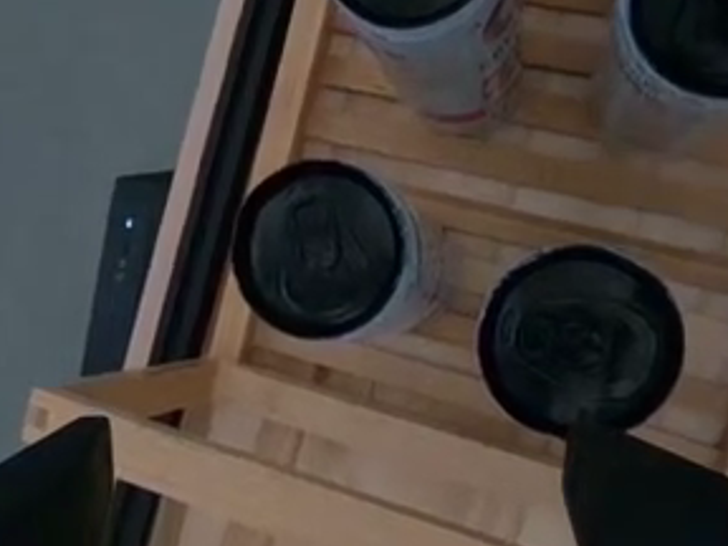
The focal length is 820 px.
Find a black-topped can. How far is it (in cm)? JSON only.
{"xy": [580, 329], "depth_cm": 22.6}
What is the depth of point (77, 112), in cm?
135.5
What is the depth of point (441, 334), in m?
0.392
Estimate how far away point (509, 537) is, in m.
0.386
